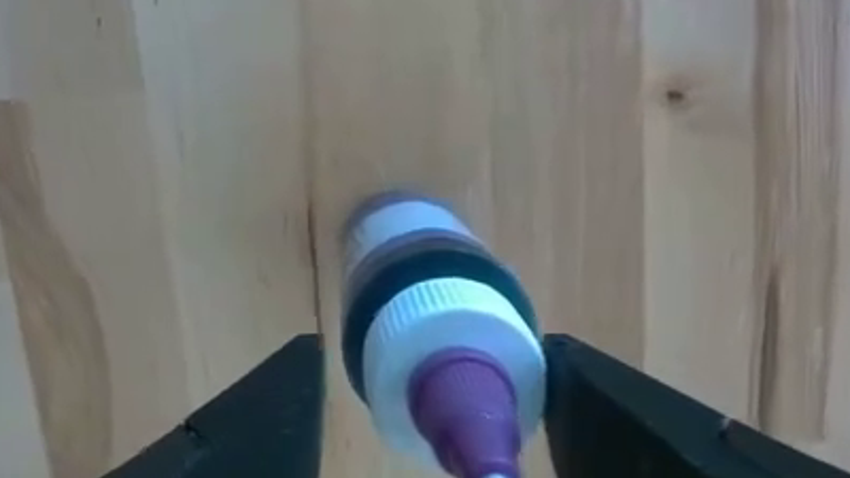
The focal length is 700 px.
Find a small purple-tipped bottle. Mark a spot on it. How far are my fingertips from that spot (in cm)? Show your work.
Where the fingertips would meet: at (447, 373), depth ≈ 10.9 cm
Small purple-tipped bottle: at (443, 360), depth ≈ 9.6 cm
Forward = object depth − fingertip depth = 9.6 − 10.9 = -1.3 cm
Right of the fingertips ≈ -0.2 cm
Down from the fingertips ≈ -0.4 cm
Distance = √(forward² + right² + down²) = √((-1.3)² + (-0.2)² + (-0.4)²) = 1.4 cm
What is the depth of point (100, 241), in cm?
18.7
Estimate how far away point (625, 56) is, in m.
0.187
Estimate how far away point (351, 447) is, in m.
0.205
